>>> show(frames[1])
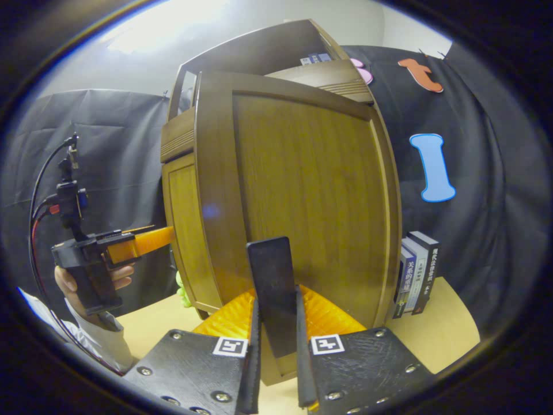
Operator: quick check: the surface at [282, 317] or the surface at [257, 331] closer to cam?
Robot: The surface at [257, 331].
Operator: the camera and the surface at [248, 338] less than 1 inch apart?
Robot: No.
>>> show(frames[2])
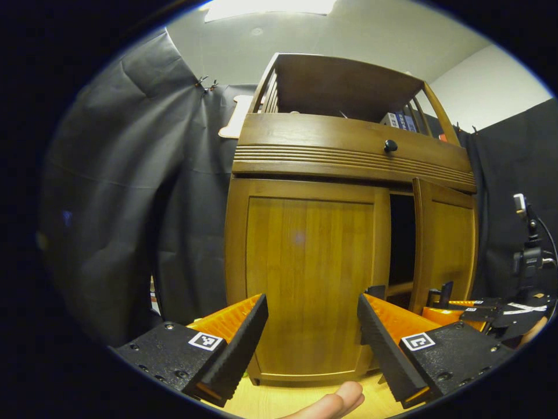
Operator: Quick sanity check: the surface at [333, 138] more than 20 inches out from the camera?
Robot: No.
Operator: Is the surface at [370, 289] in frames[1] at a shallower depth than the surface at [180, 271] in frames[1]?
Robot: Yes.
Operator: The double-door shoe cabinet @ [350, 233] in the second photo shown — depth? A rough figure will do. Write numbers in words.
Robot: Eleven inches.
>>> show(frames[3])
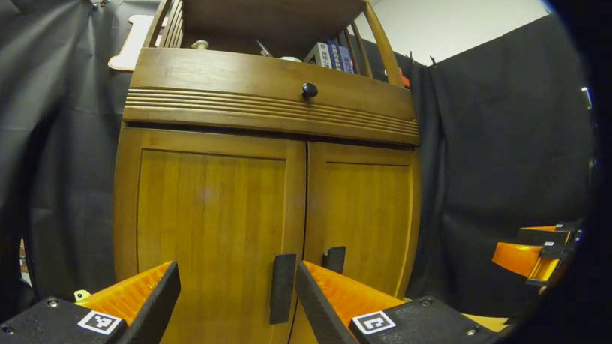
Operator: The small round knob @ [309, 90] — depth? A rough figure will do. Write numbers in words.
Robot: Fourteen inches.
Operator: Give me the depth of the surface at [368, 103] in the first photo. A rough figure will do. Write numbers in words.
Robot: Ten inches.
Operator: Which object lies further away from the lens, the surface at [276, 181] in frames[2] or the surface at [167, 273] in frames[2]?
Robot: The surface at [167, 273] in frames[2].
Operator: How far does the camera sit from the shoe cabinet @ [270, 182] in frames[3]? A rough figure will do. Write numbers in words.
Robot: Thirteen inches.
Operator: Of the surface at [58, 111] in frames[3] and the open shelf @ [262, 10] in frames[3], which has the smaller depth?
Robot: The surface at [58, 111] in frames[3].
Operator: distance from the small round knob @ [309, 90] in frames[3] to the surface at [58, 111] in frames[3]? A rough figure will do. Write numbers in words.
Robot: Twenty-seven inches.
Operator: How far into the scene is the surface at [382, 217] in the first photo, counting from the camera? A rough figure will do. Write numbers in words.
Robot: Ten inches.
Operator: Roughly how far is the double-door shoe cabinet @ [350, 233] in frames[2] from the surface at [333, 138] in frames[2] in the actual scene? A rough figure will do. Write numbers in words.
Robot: Seven inches.
